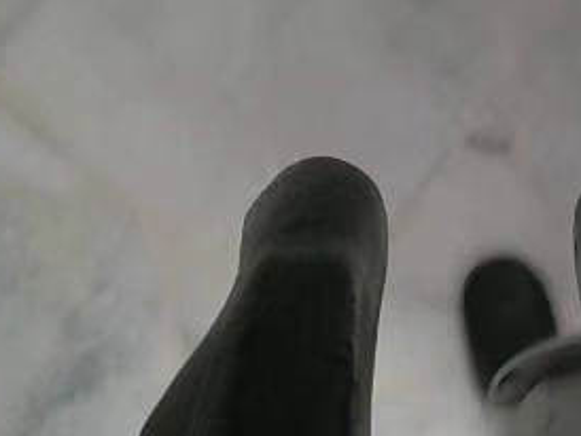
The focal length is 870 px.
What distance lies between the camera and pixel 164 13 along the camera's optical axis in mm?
628

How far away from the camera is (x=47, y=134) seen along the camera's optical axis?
2.131 ft

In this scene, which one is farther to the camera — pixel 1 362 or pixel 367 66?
pixel 1 362

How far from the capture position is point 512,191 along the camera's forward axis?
595 millimetres

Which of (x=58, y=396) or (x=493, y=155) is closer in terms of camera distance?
(x=493, y=155)

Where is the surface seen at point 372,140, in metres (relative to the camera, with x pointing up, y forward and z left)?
(0.055, 0.609, -0.059)

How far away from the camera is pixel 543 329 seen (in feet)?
1.898

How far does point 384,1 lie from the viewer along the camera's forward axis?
1.962 ft

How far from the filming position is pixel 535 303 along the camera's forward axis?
1.928ft

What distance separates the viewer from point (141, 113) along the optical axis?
2.089 feet

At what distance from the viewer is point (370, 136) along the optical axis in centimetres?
60.9

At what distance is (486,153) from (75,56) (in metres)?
0.304

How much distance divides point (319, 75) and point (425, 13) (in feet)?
0.286

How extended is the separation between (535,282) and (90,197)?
12.83 inches

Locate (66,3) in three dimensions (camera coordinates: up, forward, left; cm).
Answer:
(15.6, 64.0, 15.9)

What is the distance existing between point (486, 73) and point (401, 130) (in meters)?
0.072

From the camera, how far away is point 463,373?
2.014 ft

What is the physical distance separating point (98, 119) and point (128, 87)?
3.2 centimetres

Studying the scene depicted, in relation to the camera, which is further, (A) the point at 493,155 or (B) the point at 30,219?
(B) the point at 30,219

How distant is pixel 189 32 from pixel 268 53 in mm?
59

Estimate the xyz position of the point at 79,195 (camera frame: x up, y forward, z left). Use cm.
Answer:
(1.7, 64.9, 15.0)
